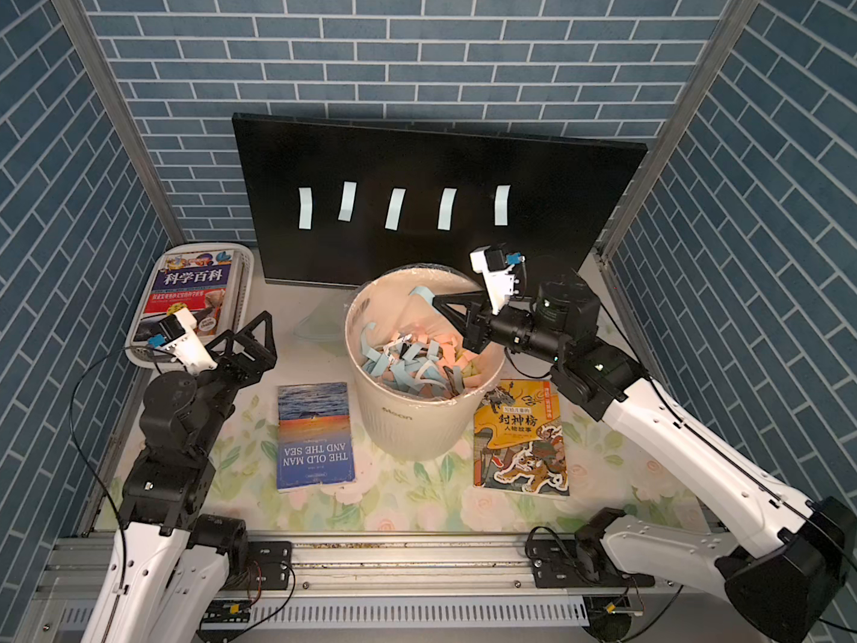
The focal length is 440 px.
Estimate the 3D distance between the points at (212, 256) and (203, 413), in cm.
60.8
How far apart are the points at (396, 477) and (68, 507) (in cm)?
60.0
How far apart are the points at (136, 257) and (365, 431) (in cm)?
66.4
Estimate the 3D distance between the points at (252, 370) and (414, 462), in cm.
42.3
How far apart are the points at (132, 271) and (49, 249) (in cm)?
25.7
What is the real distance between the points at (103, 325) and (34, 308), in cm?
18.8
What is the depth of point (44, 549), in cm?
74.2
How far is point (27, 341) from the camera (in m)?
0.704
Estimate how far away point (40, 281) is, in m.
0.729
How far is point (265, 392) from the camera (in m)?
0.949
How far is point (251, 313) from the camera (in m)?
1.078
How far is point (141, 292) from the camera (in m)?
1.020
